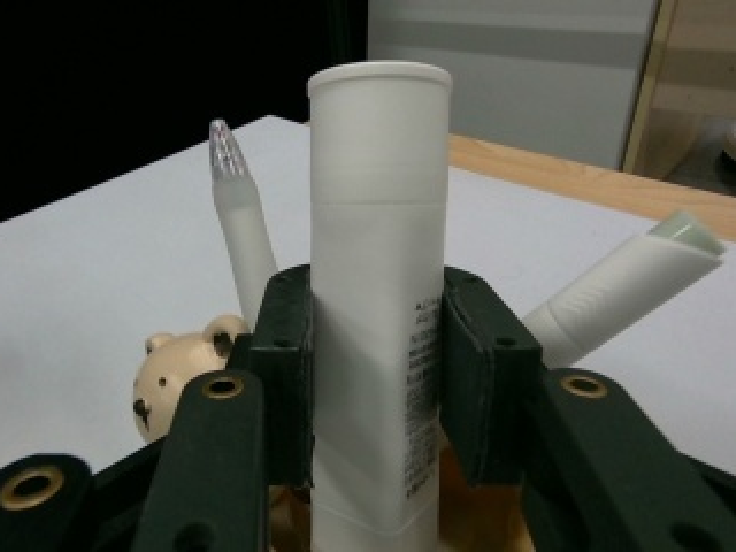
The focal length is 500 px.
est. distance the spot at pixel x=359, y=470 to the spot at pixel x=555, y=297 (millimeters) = 51
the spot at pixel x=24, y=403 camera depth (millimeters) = 222
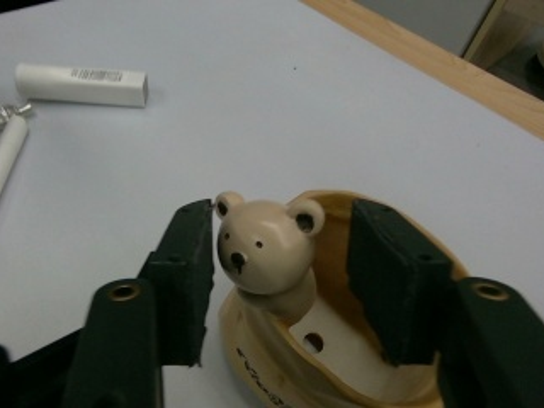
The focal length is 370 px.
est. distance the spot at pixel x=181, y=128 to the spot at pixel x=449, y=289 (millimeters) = 225
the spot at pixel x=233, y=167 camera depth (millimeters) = 245
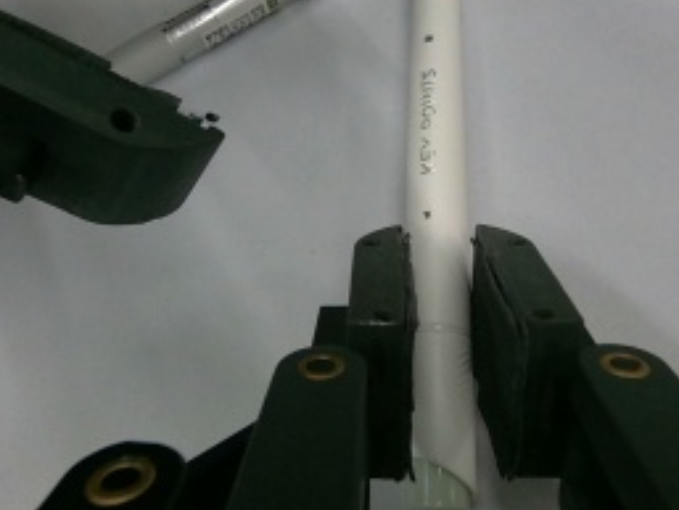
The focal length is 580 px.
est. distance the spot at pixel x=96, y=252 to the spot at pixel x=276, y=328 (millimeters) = 50
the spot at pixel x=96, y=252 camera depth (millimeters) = 139
